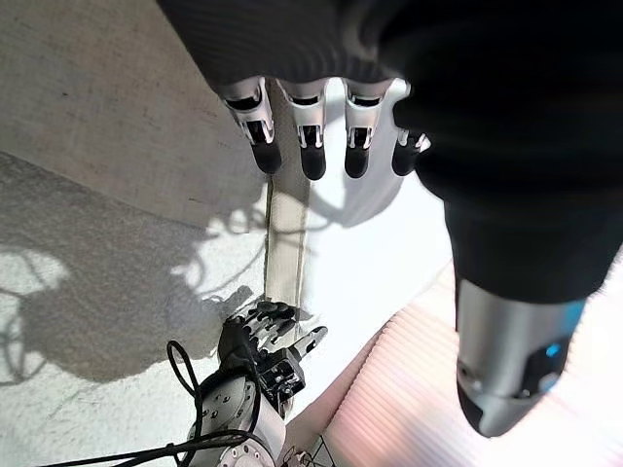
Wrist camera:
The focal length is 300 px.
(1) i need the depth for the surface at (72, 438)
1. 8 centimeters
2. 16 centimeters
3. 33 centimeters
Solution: 3
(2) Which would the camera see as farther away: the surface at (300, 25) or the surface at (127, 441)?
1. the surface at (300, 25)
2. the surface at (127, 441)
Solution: 2
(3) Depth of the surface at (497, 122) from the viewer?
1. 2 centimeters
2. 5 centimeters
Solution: 2
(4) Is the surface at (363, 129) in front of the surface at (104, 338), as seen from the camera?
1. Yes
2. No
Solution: 1
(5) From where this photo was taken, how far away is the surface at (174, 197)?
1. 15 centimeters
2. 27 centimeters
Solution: 2
